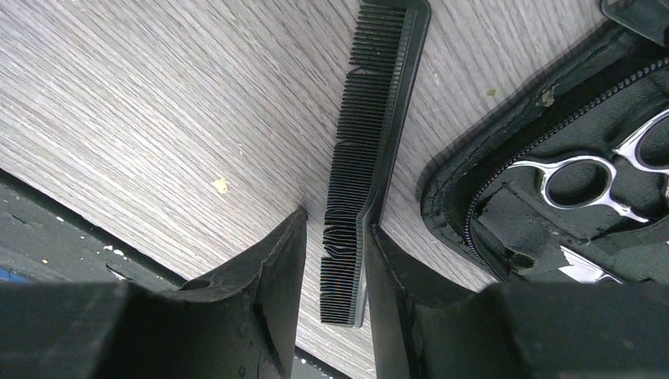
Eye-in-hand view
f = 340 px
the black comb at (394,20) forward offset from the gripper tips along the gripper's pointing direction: 2.1 cm
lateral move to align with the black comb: right by 2.0 cm
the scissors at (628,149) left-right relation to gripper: right
